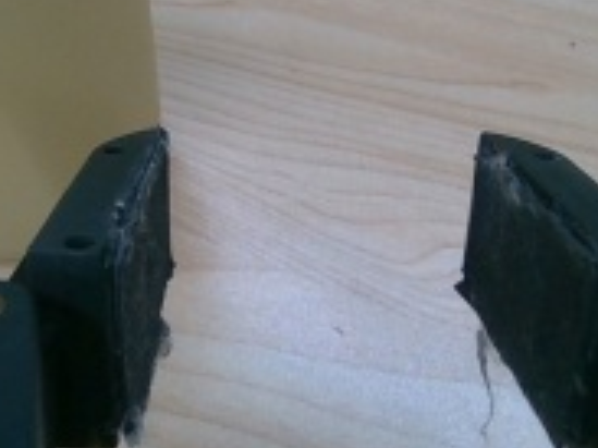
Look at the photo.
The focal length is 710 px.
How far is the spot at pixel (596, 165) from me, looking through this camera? Approximately 8.5 inches.
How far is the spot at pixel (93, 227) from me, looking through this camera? Approximately 3.1 inches.
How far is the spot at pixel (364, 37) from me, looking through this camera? Approximately 9.7 inches.
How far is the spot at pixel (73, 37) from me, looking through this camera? Approximately 5.4 inches.
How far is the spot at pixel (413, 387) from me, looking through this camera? Approximately 7.1 inches.
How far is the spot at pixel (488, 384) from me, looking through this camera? Approximately 7.1 inches.
